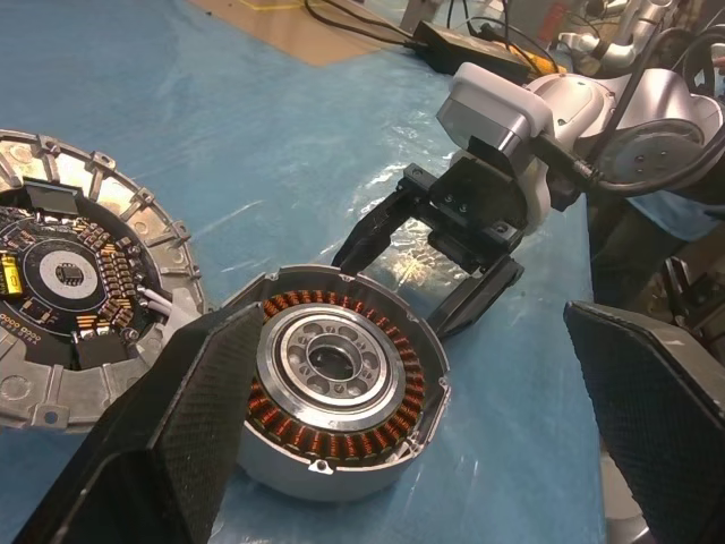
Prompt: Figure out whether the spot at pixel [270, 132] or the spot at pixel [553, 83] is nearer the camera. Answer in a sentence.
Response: Looking at the spot at pixel [553, 83] and the spot at pixel [270, 132], the camera sits closer to the spot at pixel [553, 83].

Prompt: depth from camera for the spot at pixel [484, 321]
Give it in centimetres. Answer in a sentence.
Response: The picture puts the spot at pixel [484, 321] at a depth of 26.5 cm.

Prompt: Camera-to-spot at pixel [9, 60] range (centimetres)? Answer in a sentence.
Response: The spot at pixel [9, 60] appears at a camera distance of 31.1 cm.

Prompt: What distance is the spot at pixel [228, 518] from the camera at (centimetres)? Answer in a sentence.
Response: The camera is separated from the spot at pixel [228, 518] by 14.3 cm.

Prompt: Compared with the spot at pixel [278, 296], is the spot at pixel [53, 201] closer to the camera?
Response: Yes

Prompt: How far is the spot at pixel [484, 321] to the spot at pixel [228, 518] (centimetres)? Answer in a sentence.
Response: The distance from the spot at pixel [484, 321] to the spot at pixel [228, 518] is 17.6 cm.

